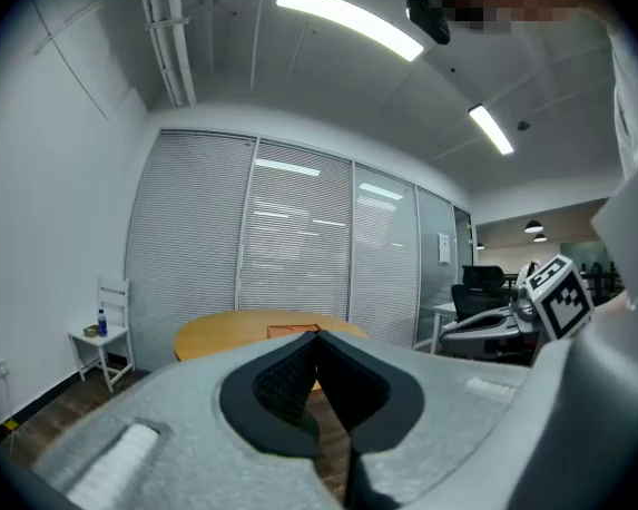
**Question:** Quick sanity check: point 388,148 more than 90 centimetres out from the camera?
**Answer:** Yes

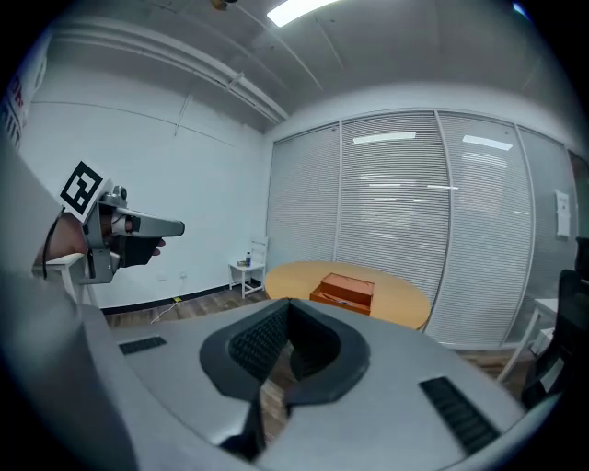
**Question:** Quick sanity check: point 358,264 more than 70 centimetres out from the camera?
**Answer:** Yes

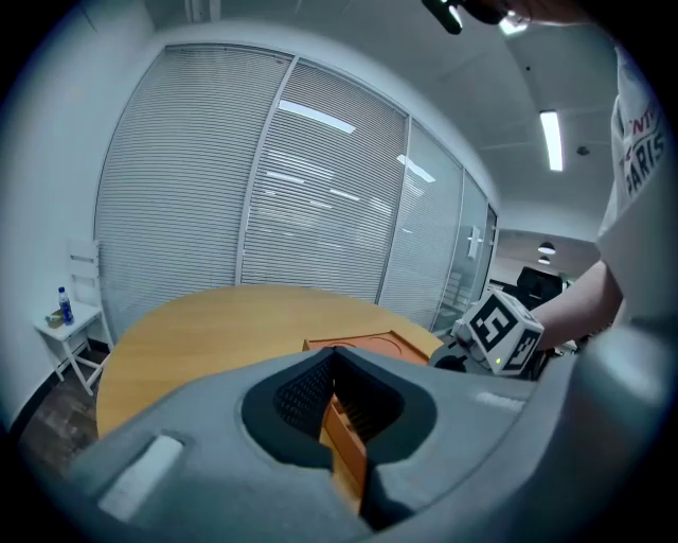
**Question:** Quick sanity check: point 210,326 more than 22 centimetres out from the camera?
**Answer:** Yes

